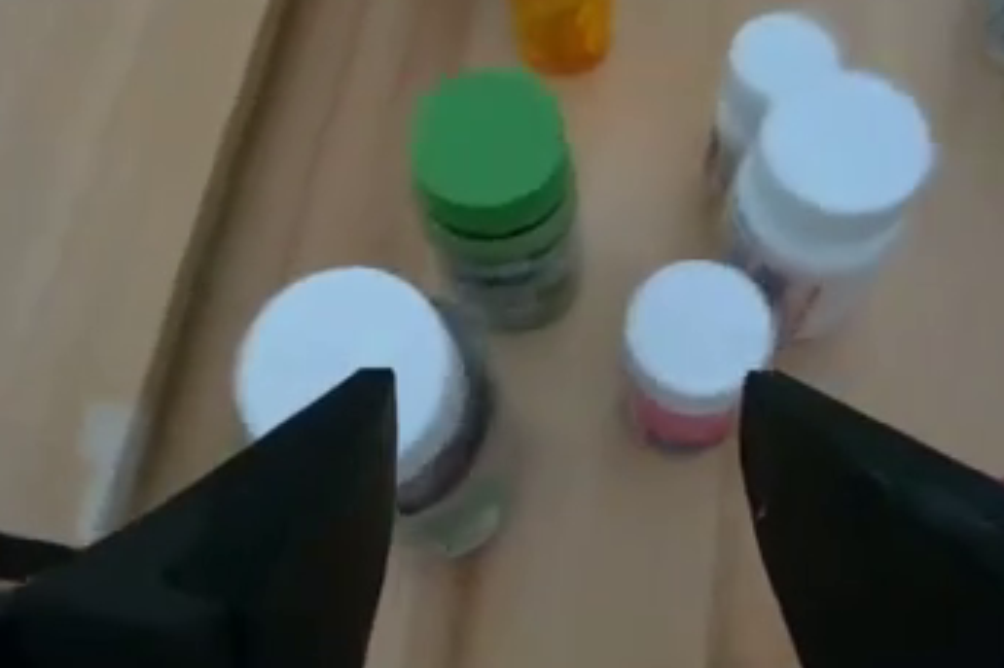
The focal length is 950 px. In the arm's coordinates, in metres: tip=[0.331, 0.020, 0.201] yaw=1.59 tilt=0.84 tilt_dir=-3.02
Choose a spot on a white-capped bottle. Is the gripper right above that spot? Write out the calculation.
White-capped bottle: at (325, 336)
Going straight down, the gripper lands at: (617, 630)
Gap right in the picture: about -0.061 m
Gap up in the picture: about 0.051 m
Picture right, in the arm's axes = (cos(yaw), sin(yaw)) = (cos(1.59), sin(1.59)) = (-0.019, 1.000)
Picture up, in the arm's axes = (-sin(yaw), cos(yaw)) = (-1.000, -0.019)
Move = gap right * picture right + gap up * picture up = -0.061 * (-0.019, 1.000) + 0.051 * (-1.000, -0.019) = (-0.050, -0.062) m
Target = tip + move = (0.331, 0.020) + (-0.050, -0.062) = (0.281, -0.042) m
Distance to move = sqrt((-0.050)^2 + (-0.062)^2) = 0.080 m
Lined up (within 0.02 m)? 0.080 >= 0.02, so no
